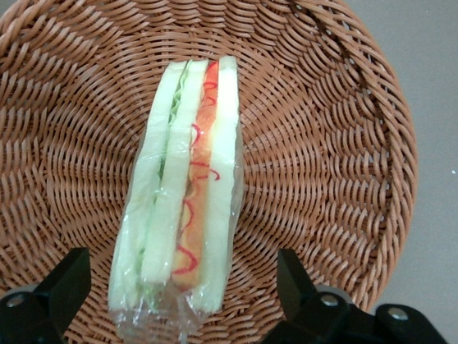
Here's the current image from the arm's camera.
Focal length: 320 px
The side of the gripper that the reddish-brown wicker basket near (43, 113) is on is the left.
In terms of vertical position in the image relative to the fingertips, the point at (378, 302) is further down.
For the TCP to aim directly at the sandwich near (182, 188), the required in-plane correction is 0 cm left and 4 cm up.
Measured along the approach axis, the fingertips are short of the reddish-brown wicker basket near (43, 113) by 8 cm.
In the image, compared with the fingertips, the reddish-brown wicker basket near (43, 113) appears higher.
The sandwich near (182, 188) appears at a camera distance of 15 cm.
